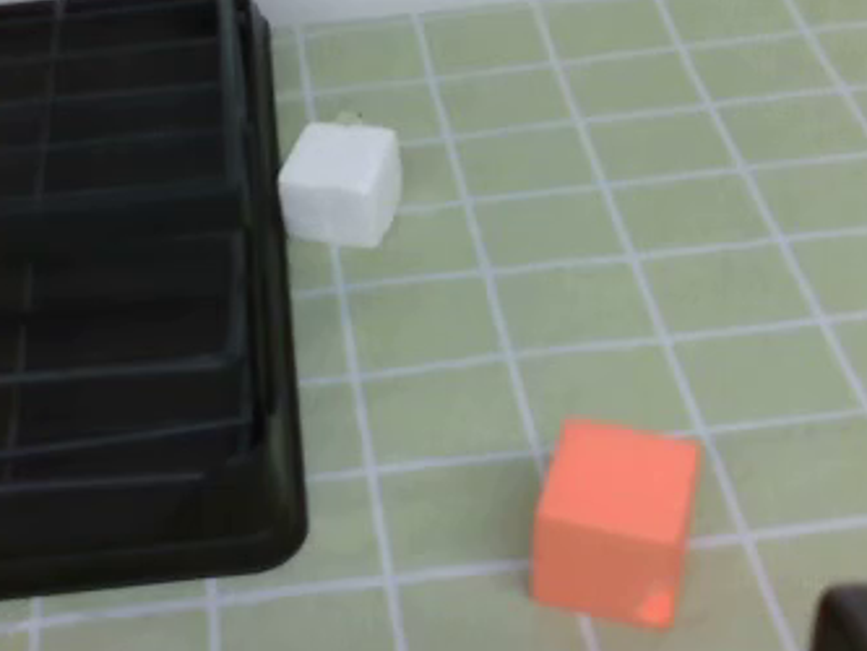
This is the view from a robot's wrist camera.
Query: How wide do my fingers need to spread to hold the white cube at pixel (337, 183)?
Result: The width across the white cube at pixel (337, 183) works out to 4.5 centimeters.
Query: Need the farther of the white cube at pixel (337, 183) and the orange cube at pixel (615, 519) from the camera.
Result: Between the orange cube at pixel (615, 519) and the white cube at pixel (337, 183), the one that lies farther from the camera is the white cube.
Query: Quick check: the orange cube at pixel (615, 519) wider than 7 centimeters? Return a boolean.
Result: False
